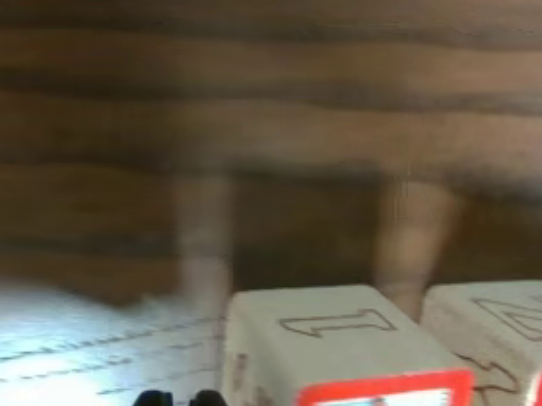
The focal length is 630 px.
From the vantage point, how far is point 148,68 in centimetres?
9.7

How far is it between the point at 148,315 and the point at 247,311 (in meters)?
0.018

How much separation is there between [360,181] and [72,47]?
0.056 meters

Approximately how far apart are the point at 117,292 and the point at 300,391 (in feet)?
0.120

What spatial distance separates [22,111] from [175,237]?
0.109 feet

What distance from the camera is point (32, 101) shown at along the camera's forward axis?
3.62 inches

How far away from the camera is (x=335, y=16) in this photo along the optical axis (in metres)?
0.106

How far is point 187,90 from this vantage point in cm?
10.1

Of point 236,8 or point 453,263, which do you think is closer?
point 236,8

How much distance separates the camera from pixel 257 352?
101 mm

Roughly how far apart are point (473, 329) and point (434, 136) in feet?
0.114

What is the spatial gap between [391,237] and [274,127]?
0.109ft

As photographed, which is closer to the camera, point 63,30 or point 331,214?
point 63,30

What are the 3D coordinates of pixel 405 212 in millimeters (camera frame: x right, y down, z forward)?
(24, 2, 123)

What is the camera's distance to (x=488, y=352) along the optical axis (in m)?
0.113

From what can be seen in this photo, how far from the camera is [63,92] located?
0.306 feet

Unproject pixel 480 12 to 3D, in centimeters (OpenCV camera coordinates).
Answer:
(3.6, -3.3, 11.6)

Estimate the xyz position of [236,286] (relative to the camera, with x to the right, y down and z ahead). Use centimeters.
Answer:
(-0.7, 1.5, 11.5)

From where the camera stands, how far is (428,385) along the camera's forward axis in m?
0.096

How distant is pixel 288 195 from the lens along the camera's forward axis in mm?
113
